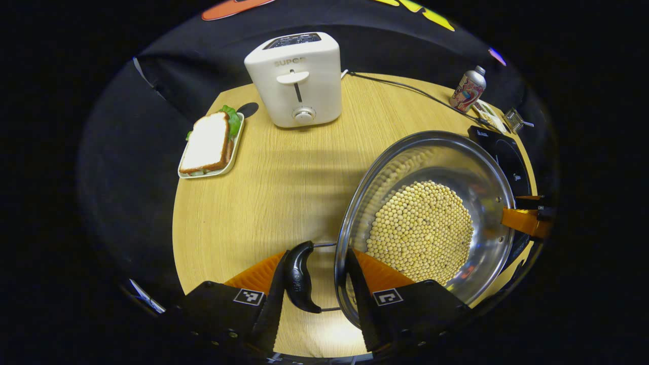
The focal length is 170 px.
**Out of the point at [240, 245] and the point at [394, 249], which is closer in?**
the point at [394, 249]

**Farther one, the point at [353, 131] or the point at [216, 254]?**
the point at [353, 131]

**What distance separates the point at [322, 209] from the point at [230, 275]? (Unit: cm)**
18.2 cm

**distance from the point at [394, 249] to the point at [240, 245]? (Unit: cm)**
20.4 cm

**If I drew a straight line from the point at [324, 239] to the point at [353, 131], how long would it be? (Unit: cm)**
19.7 cm

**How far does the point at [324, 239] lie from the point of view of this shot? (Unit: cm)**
19.5 cm

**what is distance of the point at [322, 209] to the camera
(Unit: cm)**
21.0 cm

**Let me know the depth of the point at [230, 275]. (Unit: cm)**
17.5 cm

